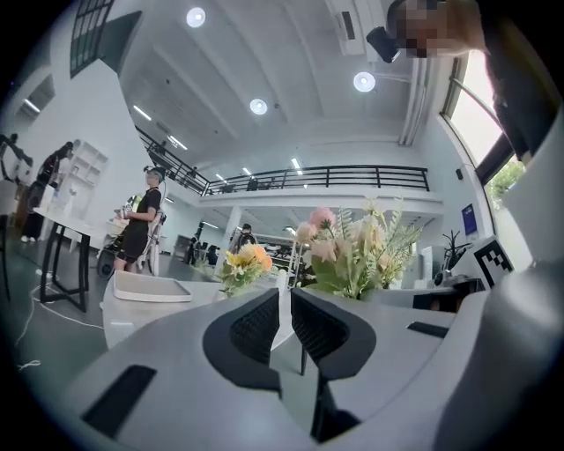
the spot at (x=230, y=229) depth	12 feet
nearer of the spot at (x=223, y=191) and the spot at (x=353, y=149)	the spot at (x=353, y=149)
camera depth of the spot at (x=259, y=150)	18 feet
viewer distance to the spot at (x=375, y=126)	10 feet
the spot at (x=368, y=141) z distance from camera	10 feet
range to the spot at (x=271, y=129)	16 feet
